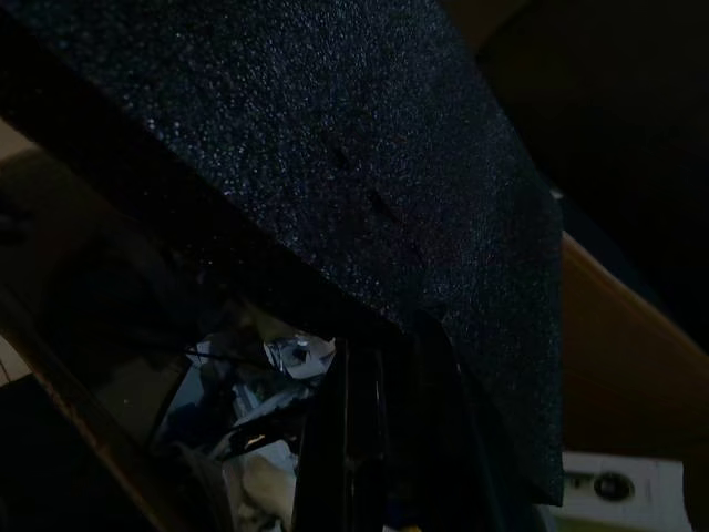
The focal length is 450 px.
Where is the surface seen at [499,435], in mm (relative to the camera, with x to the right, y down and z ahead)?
(24, 29, 75)

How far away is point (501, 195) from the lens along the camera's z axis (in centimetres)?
18.9

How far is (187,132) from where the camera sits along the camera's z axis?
0.242 ft

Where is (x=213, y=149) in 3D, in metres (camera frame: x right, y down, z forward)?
(-0.024, -0.019, 0.076)

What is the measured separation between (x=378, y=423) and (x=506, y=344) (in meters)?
0.093

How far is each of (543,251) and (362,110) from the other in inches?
5.29

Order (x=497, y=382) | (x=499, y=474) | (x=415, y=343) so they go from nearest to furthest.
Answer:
(x=499, y=474) < (x=415, y=343) < (x=497, y=382)

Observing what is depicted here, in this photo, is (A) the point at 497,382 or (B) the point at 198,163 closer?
(B) the point at 198,163

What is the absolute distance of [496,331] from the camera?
0.496 feet

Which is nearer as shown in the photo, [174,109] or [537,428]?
[174,109]

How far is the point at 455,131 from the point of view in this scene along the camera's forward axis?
0.169 meters

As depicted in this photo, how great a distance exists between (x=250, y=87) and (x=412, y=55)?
86 mm

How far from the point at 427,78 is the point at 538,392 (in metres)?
0.122

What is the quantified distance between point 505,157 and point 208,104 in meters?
0.162

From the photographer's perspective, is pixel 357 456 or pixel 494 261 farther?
pixel 494 261

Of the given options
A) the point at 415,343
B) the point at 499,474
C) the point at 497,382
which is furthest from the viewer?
the point at 497,382

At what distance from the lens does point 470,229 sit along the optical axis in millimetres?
155

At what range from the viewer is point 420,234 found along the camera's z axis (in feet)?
0.407

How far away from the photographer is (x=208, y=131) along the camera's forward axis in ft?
0.252

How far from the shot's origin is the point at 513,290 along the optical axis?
171 mm

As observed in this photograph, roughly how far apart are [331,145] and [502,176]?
0.390 ft

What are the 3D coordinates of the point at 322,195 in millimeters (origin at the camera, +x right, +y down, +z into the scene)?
(-6, -13, 93)

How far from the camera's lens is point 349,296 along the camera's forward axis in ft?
0.292
